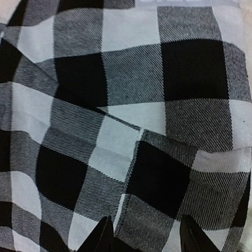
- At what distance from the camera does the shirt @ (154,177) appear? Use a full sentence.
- Looking through the camera, the shirt @ (154,177) is about 116 millimeters away.
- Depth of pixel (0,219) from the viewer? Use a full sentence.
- From where the picture was taken, pixel (0,219) is about 163 millimeters away.
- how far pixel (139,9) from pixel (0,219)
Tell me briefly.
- Straight-line distance, pixel (139,9) to pixel (0,219): 238 millimeters.
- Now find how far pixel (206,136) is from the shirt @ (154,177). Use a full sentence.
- As the crow flies, the shirt @ (154,177) to pixel (206,136) is 41 millimeters.
